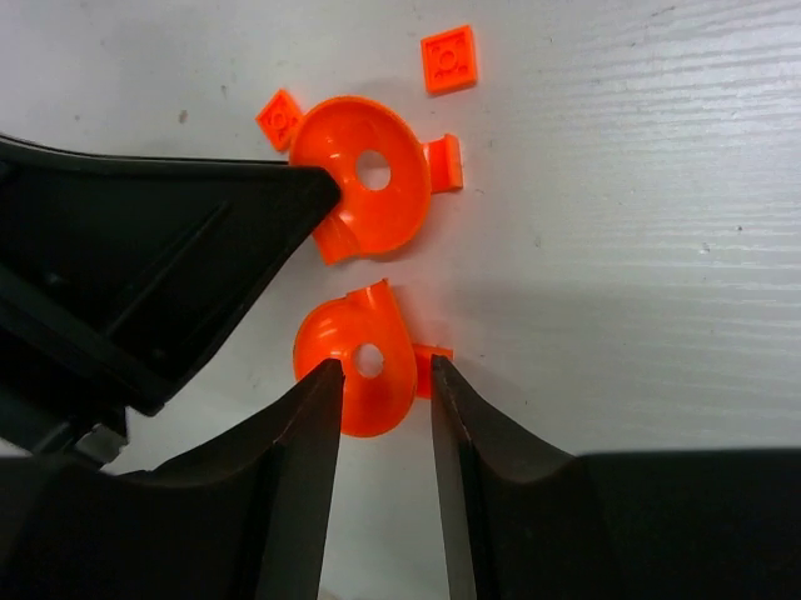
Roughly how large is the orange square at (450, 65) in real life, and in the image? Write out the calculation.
True size ≈ 1.8 cm
Edge pixels: (446, 31), (453, 91)
Apparent size = √((453 − 446)² + (91 − 31)²) = 60 px
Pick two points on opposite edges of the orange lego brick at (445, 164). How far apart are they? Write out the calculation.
True size ≈ 1.6 cm
Edge pixels: (441, 138), (449, 190)
Apparent size = √((449 − 441)² + (190 − 138)²) = 53 px
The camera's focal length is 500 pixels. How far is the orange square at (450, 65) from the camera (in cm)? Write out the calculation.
Depth = focal length × true size ÷ apparent size = 500 × 1.8 ÷ 60 = 15.0 cm
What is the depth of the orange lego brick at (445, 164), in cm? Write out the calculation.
Depth = focal length × true size ÷ apparent size = 500 × 1.6 ÷ 53 = 15.1 cm
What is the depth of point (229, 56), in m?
0.189
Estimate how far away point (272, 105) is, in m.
0.180
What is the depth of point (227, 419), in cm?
21.9
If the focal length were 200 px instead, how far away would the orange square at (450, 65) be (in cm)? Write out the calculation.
Depth = focal length × true size ÷ apparent size = 200 × 1.8 ÷ 60 = 6.0 cm
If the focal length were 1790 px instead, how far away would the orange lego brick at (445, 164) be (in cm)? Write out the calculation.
Depth = focal length × true size ÷ apparent size = 1790 × 1.6 ÷ 53 = 54.0 cm
